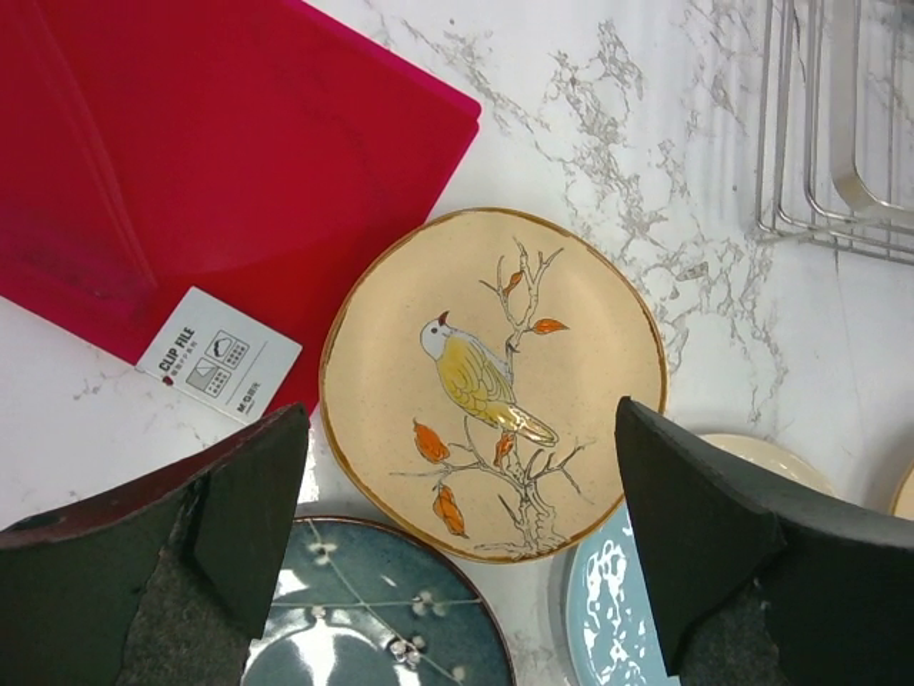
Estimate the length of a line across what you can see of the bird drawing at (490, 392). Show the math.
True span ≈ 10.2 cm
Edge pixels: (424, 326), (544, 447)
Apparent span = √((544 - 424)² + (447 - 326)²) = 170 px
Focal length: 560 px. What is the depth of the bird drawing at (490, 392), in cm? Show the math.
Depth = focal length × true span / apparent span = 560 × 10.2 / 170 = 33.6 cm
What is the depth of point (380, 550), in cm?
30.3
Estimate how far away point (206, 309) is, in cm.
31.3
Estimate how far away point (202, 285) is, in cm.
31.6
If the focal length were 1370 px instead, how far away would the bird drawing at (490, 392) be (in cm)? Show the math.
Depth = focal length × true span / apparent span = 1370 × 10.2 / 170 = 82.2 cm
